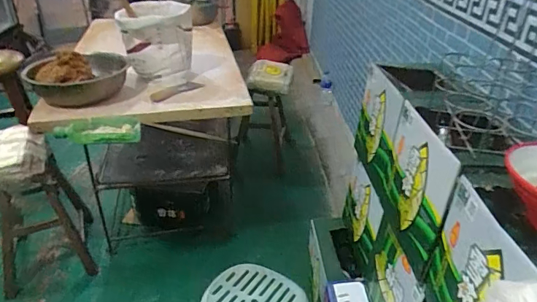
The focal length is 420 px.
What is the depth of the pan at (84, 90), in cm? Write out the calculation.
Opposite edges: (20, 77), (127, 71)
Actual span ≈ 32.8 cm
Span in pixels = √((127 - 20)² + (77 - 71)²) = 107 px
Depth = focal length × actual span / span in pixels = 420 × 32.8 / 107 = 128.7 cm
